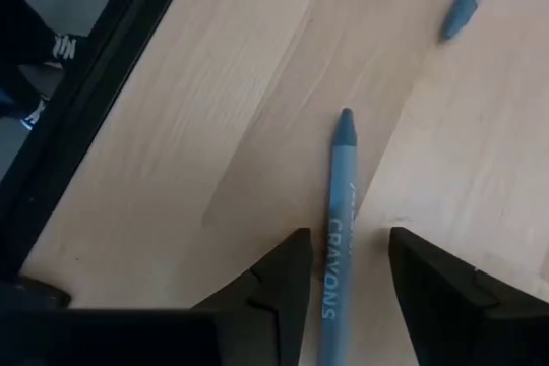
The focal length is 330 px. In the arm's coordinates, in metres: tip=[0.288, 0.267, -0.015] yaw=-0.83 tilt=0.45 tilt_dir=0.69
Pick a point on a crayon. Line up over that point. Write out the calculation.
Crayon: at (339, 220)
Where the gripper would land: (348, 241)
Error right in the image ≈ -0.005 m
Error up in the image ≈ 0.007 m
Image right, in the arm's axes = (cos(yaw), sin(yaw)) = (cos(-0.83), sin(-0.83)) = (0.675, -0.738)
Image up, in the arm's axes = (-sin(yaw), cos(yaw)) = (0.738, 0.675)
Move = error right * image right + error up * image up = -0.005 * (0.675, -0.738) + 0.007 * (0.738, 0.675) = (0.002, 0.008) m
Target = tip + move = (0.288, 0.267) + (0.002, 0.008) = (0.290, 0.275) m
Length of the move = sqrt(0.002^2 + 0.008^2) = 0.008 m
Lined up already (within 0.02 m)? 0.008 < 0.02, so yes
